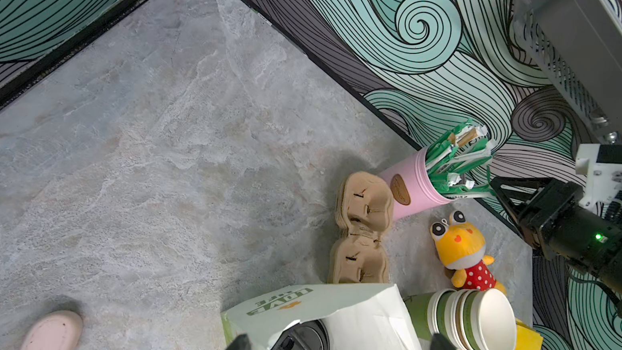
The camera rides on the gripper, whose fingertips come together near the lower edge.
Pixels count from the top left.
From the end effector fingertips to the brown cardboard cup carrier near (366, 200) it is 43.4 cm.
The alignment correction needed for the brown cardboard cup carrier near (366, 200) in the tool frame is 5.5 cm to the right and 16.4 cm down.
